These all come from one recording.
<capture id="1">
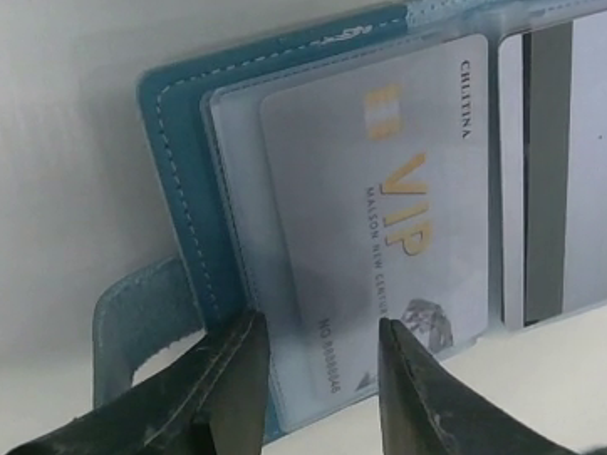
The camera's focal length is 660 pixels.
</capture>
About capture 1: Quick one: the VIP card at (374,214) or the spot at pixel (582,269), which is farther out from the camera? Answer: the spot at pixel (582,269)
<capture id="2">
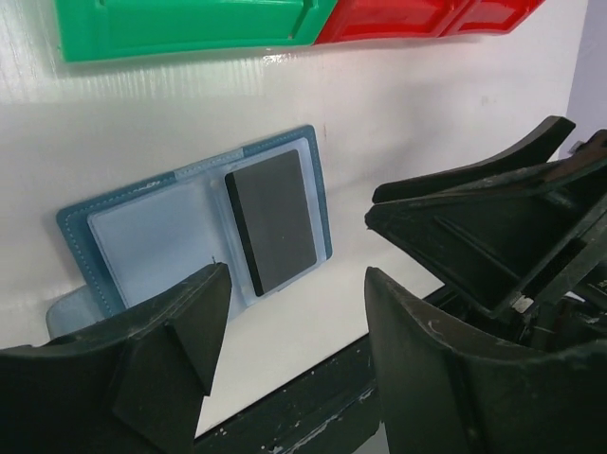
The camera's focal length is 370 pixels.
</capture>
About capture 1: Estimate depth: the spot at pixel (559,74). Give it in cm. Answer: approx. 14.8 cm
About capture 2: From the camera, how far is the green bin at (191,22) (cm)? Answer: approx. 14.8 cm
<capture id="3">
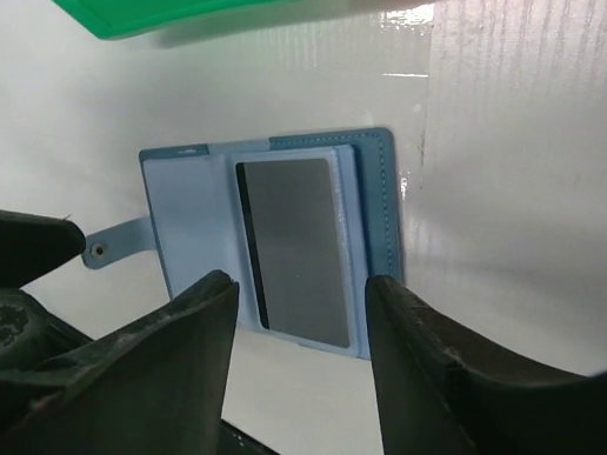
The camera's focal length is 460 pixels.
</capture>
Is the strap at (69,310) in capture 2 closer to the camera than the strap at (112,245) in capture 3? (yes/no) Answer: yes
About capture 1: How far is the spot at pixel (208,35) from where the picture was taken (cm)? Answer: approx. 13.1 cm
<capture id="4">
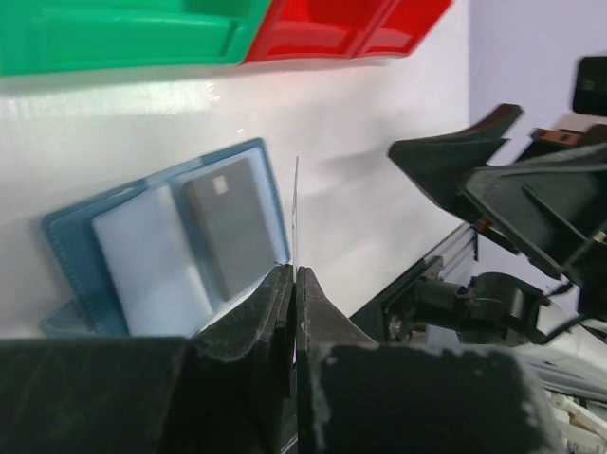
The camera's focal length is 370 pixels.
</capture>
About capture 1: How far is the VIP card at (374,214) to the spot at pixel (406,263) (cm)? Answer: approx. 1.8 cm
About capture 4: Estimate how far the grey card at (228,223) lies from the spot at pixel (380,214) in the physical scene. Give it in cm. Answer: approx. 23.2 cm
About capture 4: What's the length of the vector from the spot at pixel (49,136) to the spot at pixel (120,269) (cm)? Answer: approx. 7.2 cm
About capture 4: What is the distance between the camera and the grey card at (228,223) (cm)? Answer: approx. 24.7 cm
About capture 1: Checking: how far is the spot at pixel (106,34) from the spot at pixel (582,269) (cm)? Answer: approx. 13.6 cm
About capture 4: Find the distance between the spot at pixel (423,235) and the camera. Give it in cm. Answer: approx. 54.2 cm
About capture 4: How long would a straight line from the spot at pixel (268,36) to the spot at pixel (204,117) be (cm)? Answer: approx. 6.3 cm
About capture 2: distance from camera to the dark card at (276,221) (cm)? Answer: approx. 23.8 cm
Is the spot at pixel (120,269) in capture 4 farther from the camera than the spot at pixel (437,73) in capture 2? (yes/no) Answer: no
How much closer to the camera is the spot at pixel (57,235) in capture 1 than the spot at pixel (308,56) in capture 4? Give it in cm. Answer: 12.0 cm
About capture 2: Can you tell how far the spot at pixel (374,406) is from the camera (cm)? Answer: approx. 39.3 cm
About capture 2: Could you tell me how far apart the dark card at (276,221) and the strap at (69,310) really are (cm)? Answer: approx. 12.2 cm
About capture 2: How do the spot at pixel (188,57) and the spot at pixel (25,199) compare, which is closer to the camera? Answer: the spot at pixel (25,199)
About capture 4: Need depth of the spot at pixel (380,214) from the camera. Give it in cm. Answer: approx. 43.3 cm
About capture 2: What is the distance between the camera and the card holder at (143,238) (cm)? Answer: approx. 18.8 cm
